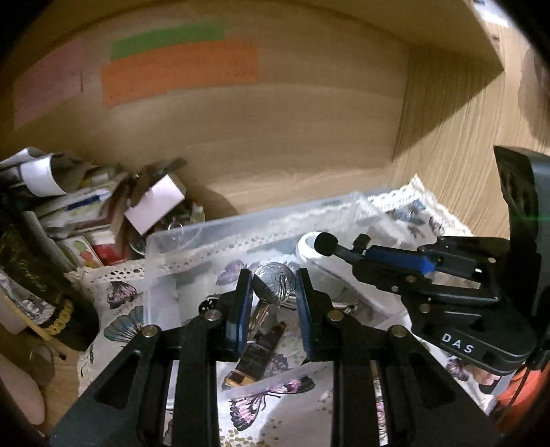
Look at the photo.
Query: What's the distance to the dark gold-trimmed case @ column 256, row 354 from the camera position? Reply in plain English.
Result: That's 15.8 centimetres.
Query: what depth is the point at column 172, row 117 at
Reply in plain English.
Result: The point at column 172, row 117 sits about 22.4 centimetres away.
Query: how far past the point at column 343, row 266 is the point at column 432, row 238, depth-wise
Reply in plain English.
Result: My estimate is 7.0 centimetres.
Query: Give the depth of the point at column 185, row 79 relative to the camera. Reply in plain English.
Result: It's roughly 20.1 centimetres from the lens.
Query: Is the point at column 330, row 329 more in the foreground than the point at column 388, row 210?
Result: yep
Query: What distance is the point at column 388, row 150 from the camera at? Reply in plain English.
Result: 39.9 centimetres or so.
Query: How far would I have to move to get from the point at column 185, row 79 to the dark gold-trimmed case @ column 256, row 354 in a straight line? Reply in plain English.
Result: Approximately 30.9 centimetres.
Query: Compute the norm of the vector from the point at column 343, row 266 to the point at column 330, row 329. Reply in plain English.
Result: 16.7 centimetres or so.
